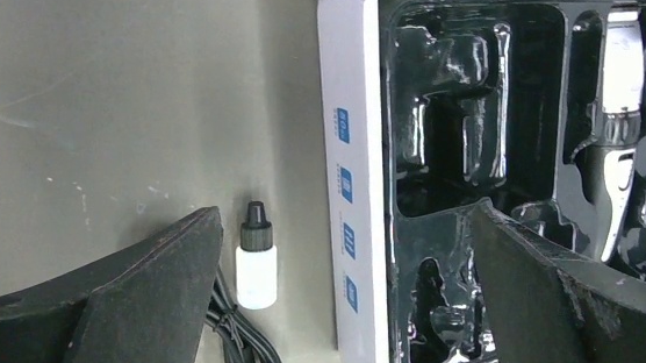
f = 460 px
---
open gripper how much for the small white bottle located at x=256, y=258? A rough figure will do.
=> I'd put it at 2cm.
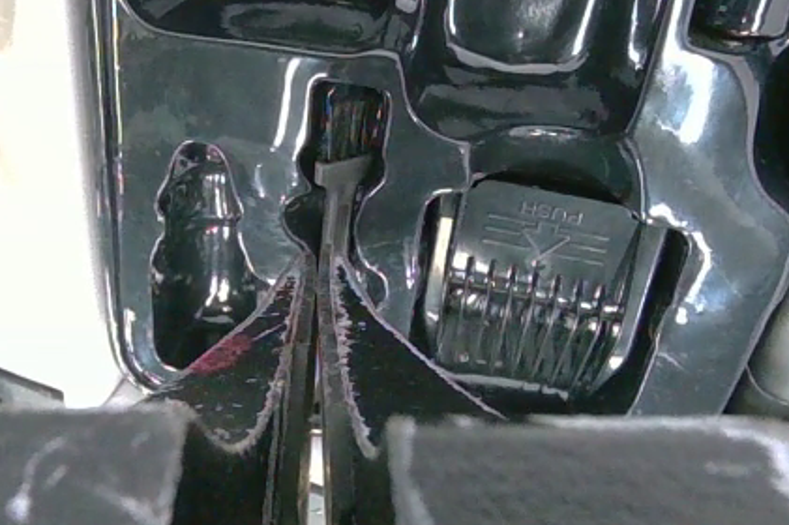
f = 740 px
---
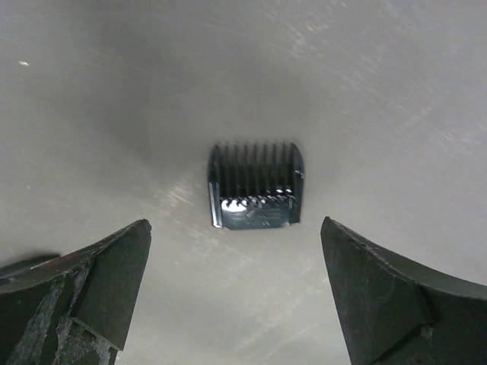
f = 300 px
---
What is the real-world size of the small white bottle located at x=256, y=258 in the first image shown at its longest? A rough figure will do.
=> It's about 6cm long.
